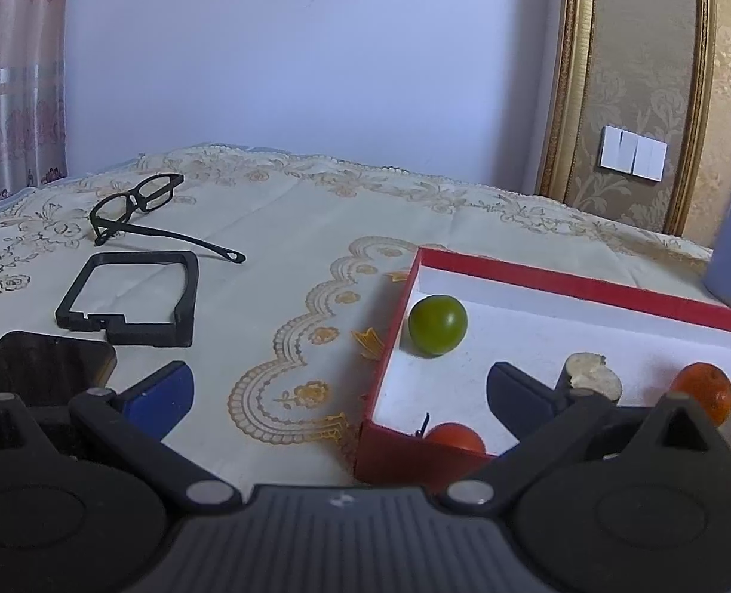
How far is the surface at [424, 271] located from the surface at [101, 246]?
27.3 centimetres.
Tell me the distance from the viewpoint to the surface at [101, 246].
33.7 centimetres.
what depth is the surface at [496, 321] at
30.2 centimetres.
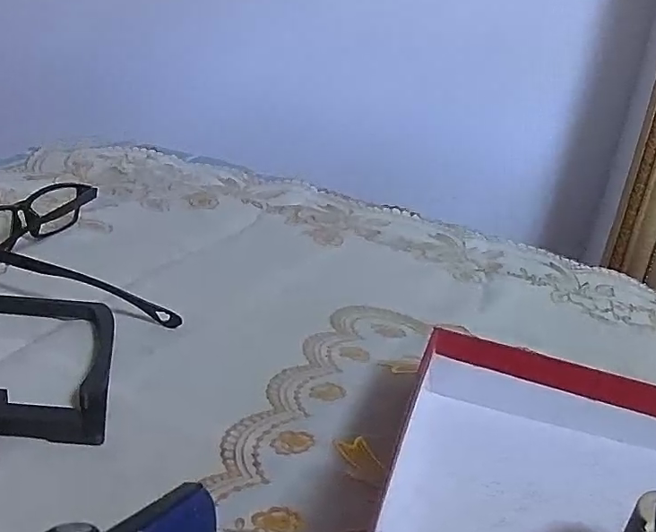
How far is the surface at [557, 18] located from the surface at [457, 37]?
15.4 centimetres.
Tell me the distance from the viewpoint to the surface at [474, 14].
92.7 centimetres.
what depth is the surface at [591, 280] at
63.3 centimetres.
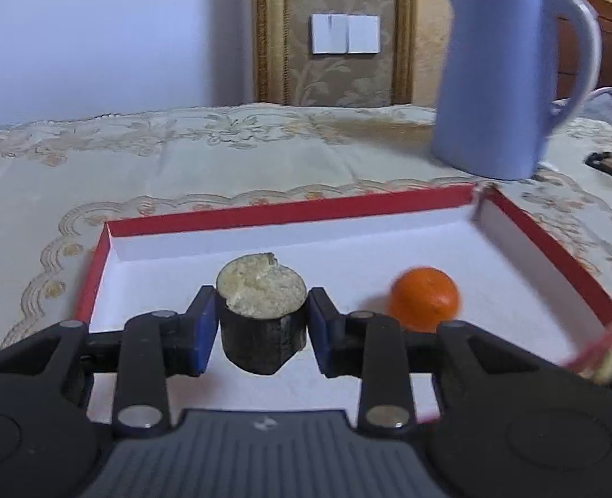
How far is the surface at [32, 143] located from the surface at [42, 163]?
9.6 centimetres.
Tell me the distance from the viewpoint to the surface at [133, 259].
29.6 centimetres.
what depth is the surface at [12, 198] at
37.1 centimetres.
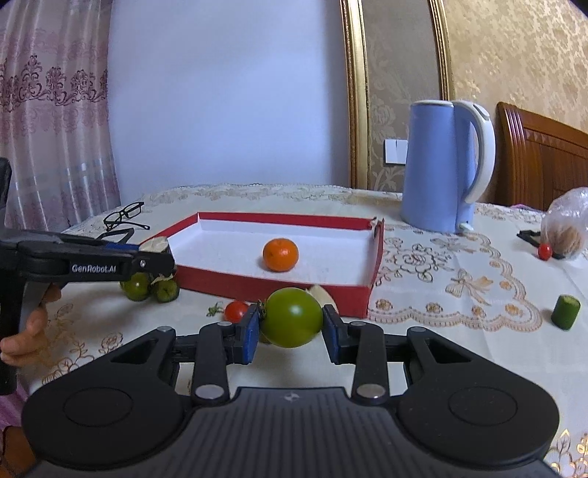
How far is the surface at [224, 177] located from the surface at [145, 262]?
104.4 centimetres.
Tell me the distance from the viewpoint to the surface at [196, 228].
48.0 centimetres.
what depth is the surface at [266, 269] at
34.3 centimetres.
